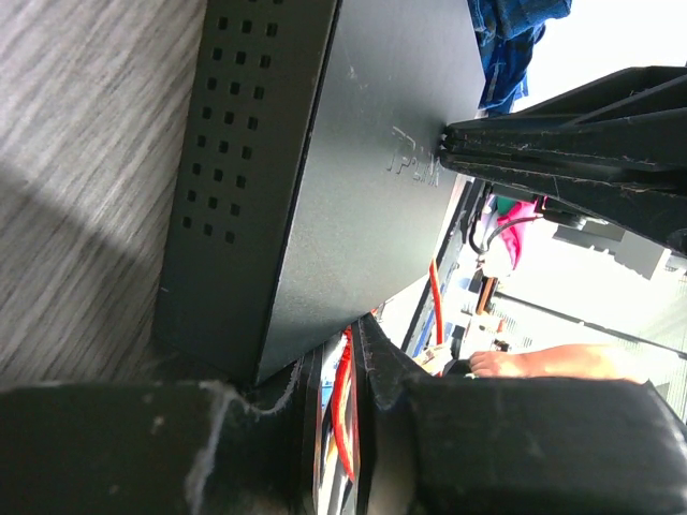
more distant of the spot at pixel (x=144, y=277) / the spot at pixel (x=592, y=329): spot at pixel (x=592, y=329)
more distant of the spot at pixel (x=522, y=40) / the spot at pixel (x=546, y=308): spot at pixel (x=546, y=308)
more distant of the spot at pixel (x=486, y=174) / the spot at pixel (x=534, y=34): spot at pixel (x=534, y=34)
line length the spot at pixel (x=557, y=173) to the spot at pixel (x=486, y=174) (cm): 2.3
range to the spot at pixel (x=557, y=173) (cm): 13.4
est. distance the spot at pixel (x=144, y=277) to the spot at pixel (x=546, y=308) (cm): 458.8
